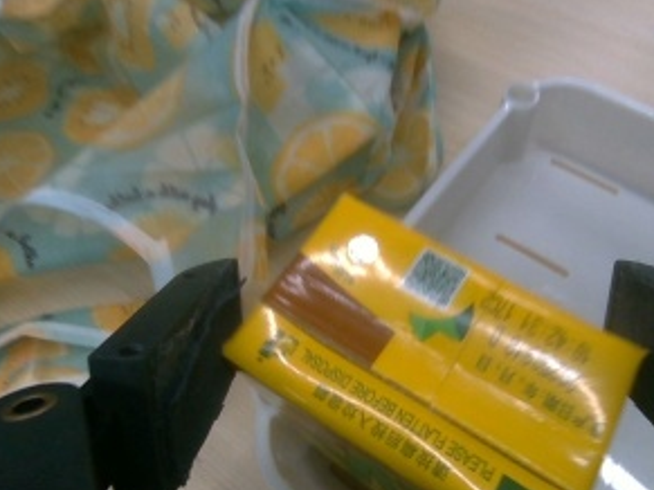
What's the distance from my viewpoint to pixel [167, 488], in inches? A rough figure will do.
Estimated at 3 inches.
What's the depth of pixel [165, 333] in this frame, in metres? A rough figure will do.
I'd say 0.07 metres.
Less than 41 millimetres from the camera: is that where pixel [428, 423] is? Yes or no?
no
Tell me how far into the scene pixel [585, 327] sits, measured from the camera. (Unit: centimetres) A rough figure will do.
Its depth is about 8 centimetres.
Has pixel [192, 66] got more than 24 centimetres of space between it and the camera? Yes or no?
no
